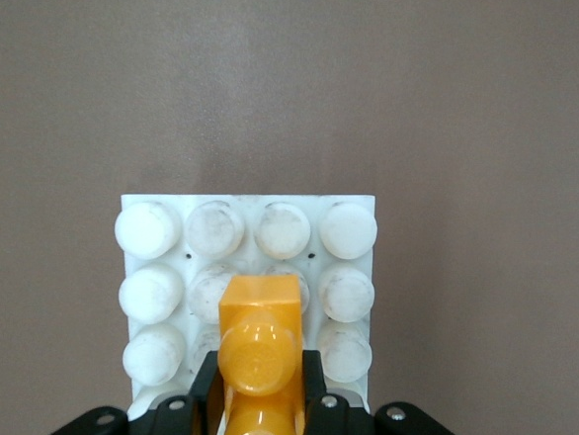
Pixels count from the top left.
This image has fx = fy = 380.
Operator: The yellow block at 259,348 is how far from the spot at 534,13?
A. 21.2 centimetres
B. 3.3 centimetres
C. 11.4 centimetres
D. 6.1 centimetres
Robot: A. 21.2 centimetres
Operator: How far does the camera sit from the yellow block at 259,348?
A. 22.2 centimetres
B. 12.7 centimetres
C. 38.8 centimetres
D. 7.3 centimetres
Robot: B. 12.7 centimetres
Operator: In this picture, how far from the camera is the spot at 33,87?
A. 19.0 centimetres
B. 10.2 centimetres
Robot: A. 19.0 centimetres
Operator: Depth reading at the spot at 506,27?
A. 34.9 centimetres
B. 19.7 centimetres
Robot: B. 19.7 centimetres
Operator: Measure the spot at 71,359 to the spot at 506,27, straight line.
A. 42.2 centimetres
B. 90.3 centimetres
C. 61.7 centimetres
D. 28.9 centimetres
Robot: D. 28.9 centimetres
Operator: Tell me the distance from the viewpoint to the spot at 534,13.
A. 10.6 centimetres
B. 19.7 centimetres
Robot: B. 19.7 centimetres
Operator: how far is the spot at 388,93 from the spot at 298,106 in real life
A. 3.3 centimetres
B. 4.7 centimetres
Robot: B. 4.7 centimetres
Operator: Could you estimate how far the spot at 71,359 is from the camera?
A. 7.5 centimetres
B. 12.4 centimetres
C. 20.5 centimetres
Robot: C. 20.5 centimetres
